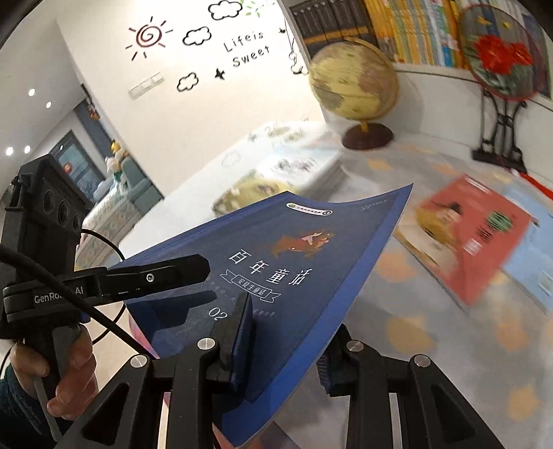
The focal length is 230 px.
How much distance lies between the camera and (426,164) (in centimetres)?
37.5

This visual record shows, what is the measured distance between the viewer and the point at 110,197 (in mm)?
1831

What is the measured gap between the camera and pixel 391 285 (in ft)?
0.80

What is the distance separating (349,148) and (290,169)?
19.1 cm

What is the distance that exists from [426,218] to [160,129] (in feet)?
5.16

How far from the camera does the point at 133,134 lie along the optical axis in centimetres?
119.7

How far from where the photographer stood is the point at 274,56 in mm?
1580

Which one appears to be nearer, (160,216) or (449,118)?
(449,118)

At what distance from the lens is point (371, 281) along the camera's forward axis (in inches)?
10.18

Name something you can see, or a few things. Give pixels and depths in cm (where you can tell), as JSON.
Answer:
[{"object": "globe", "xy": [352, 82], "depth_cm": 35.9}, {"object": "black stand", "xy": [504, 130]}, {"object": "red book", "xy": [470, 237], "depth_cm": 23.4}, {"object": "light blue book", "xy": [539, 255]}, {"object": "table", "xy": [404, 336], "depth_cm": 19.5}]

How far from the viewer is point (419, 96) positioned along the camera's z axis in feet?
1.33

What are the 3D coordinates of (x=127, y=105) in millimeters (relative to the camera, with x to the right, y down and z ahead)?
(-957, -800, 1090)

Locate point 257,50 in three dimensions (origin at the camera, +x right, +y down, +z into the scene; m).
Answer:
(-0.156, -1.453, 1.475)

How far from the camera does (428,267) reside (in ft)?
0.78

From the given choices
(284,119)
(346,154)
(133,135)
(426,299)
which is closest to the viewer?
(426,299)

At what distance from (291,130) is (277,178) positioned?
16.01 inches

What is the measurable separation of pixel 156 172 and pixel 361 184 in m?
1.44

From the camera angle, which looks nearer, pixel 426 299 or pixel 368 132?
pixel 426 299
